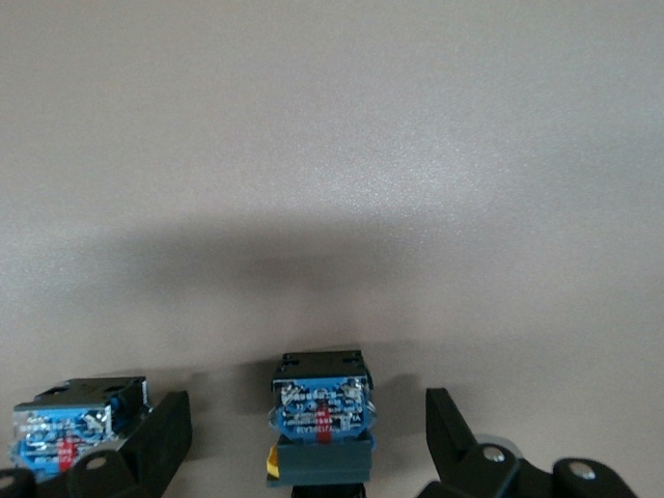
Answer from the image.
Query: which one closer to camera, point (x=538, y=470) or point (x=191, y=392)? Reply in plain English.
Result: Comparing point (x=538, y=470) with point (x=191, y=392), the nearer to the camera is point (x=538, y=470).
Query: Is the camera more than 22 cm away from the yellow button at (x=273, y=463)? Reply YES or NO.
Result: NO
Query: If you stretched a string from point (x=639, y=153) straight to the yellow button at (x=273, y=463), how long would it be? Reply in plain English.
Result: The distance separating point (x=639, y=153) and the yellow button at (x=273, y=463) is roughly 19.0 cm.
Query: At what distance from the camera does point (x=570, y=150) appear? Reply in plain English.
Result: Along the camera's viewing axis, point (x=570, y=150) is 16.0 cm out.
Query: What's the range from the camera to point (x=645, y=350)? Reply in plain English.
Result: Point (x=645, y=350) lies at roughly 16.6 cm from the camera.
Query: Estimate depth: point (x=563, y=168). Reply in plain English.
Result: In this image, the depth of point (x=563, y=168) is roughly 16.1 cm.
